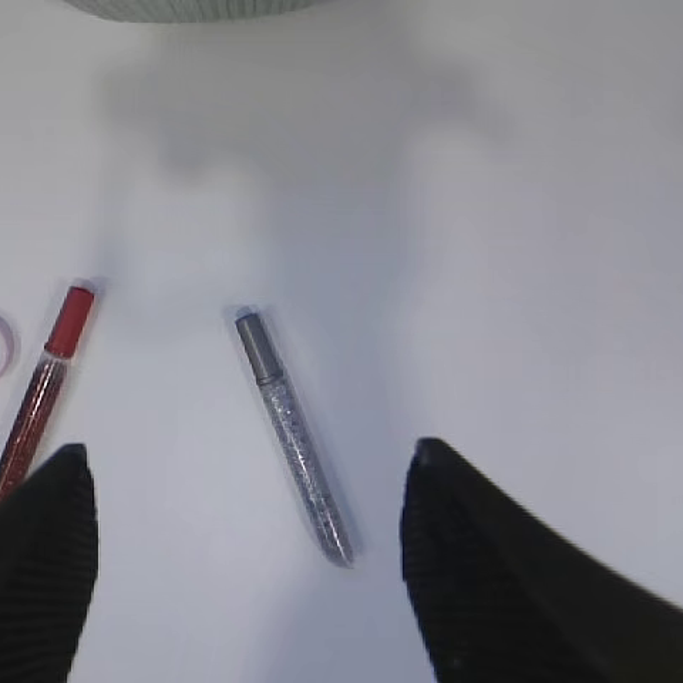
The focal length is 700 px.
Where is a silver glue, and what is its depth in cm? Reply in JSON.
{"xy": [290, 433], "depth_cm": 32.8}
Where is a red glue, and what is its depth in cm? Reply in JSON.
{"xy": [37, 413], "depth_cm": 33.1}
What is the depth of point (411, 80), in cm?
32.2
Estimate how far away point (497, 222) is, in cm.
32.7
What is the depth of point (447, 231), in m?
0.33
